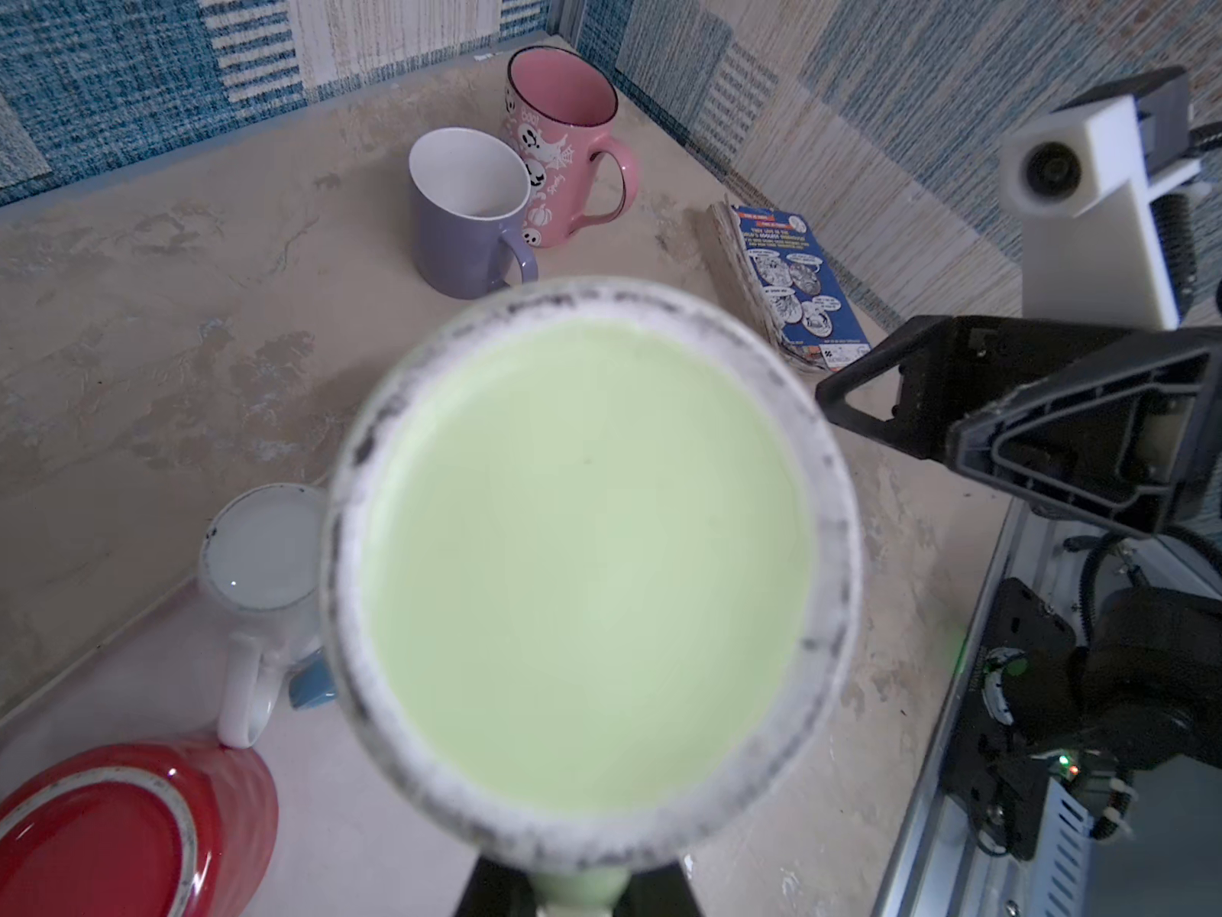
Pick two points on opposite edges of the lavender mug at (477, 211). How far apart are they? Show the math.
Real size ≈ 8.3 cm
Endpoints: (414, 217), (525, 207)
Size in the image = √((525 − 414)² + (217 − 207)²) = 111 px
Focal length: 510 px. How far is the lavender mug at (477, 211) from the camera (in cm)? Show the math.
Distance = focal length × real size / size in the image = 510 × 8.3 / 111 = 38.1 cm
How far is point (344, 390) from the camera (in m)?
0.35
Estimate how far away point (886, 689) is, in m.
0.38
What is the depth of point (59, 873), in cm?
16.9
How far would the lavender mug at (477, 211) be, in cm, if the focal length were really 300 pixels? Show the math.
Distance = focal length × real size / size in the image = 300 × 8.3 / 111 = 22.4 cm
